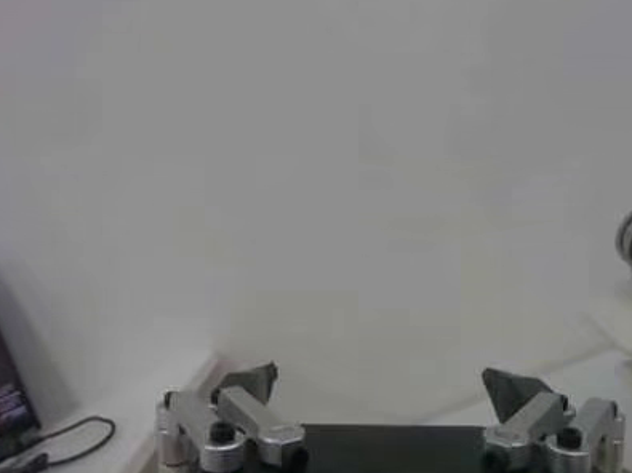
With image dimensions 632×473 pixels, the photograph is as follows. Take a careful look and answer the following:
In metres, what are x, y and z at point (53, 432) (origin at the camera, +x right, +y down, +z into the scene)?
(-0.329, 0.247, 0.682)

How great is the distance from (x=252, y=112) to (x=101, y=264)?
0.979 ft

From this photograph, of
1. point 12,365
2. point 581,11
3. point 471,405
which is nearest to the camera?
point 581,11

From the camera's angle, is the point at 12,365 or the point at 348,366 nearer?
the point at 348,366

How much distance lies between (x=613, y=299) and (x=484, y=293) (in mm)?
308

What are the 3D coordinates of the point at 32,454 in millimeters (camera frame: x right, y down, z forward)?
(-325, 252, 625)

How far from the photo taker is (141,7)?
0.69 m

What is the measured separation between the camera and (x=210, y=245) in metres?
0.72

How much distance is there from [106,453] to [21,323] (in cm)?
34.8

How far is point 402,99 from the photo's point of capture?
0.65 m

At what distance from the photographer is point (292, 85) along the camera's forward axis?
0.67 m

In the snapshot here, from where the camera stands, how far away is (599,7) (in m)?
0.59

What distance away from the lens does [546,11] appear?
0.60m

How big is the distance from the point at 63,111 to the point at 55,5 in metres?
0.13

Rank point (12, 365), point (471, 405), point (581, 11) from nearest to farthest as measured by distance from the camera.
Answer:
point (581, 11) < point (471, 405) < point (12, 365)

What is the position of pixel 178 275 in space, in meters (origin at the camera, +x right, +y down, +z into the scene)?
(-0.185, 0.053, 0.731)

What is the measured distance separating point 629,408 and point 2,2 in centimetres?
89.7

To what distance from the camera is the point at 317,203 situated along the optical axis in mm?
682

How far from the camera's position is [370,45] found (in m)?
0.64

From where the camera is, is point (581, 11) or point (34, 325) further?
point (34, 325)

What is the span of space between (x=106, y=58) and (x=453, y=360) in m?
0.59

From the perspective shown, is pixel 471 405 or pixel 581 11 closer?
pixel 581 11

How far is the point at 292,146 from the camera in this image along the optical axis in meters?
0.68
